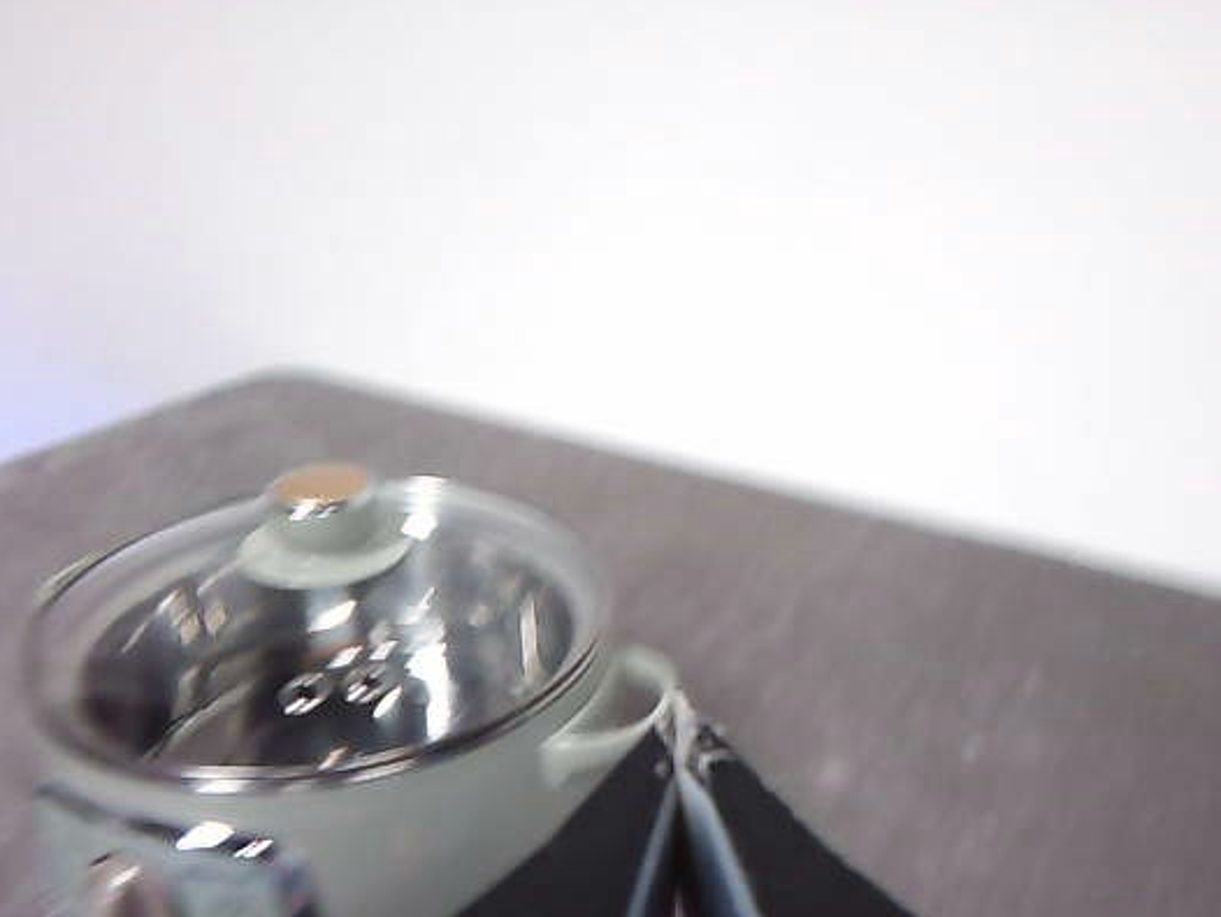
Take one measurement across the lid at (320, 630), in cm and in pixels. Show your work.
Physical size ≈ 22.8 cm
Endpoints: (52, 738), (567, 532)
Apparent size = √((567 − 52)² + (738 − 532)²) = 555 px
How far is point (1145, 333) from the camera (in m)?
0.722
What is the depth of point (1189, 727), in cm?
61.9
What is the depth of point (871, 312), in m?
0.811
